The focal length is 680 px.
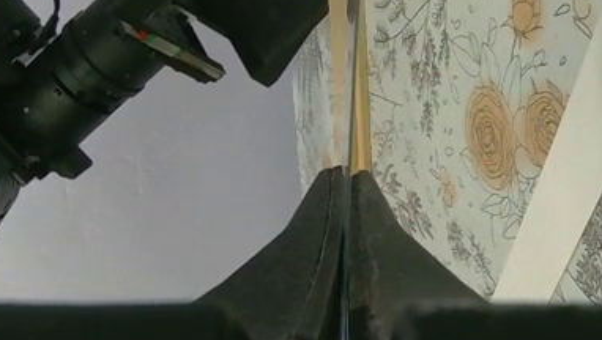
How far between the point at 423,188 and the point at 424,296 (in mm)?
250

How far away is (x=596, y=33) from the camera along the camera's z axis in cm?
17.4

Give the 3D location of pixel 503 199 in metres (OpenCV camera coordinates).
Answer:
(0.073, 0.010, 0.244)

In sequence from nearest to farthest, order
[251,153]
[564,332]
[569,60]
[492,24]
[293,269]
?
1. [564,332]
2. [293,269]
3. [569,60]
4. [492,24]
5. [251,153]

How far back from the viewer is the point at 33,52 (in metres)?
0.42

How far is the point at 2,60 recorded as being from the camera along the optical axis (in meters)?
0.41

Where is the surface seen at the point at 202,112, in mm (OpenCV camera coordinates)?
(-93, -56, 660)

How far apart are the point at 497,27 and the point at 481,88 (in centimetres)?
2.8

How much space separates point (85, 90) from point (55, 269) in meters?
0.33

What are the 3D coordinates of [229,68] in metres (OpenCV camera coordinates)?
(-0.067, -0.098, 0.651)

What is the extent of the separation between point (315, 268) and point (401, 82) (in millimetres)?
251

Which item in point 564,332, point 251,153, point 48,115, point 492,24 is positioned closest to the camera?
point 564,332

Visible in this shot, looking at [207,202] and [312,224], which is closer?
[312,224]

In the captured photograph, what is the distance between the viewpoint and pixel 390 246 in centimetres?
10.0

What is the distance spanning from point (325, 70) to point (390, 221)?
0.39 metres

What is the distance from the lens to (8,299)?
26.86 inches

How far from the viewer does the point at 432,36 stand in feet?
0.94

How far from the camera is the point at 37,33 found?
1.367 feet

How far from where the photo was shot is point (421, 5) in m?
0.29

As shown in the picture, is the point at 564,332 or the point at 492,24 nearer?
the point at 564,332

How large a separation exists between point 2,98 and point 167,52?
0.11 meters

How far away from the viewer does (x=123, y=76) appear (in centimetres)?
40.3

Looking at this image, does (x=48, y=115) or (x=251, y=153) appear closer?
(x=48, y=115)
